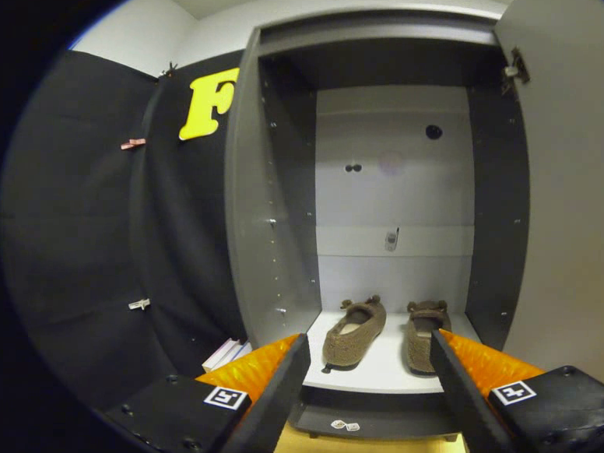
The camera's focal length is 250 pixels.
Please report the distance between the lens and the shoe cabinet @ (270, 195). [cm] 38.7 cm
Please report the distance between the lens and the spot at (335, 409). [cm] 41.8 cm
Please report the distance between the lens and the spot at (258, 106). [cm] 33.4 cm
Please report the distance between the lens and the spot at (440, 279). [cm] 48.7 cm
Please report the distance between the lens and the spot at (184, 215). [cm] 81.0 cm
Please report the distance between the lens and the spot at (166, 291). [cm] 83.2 cm
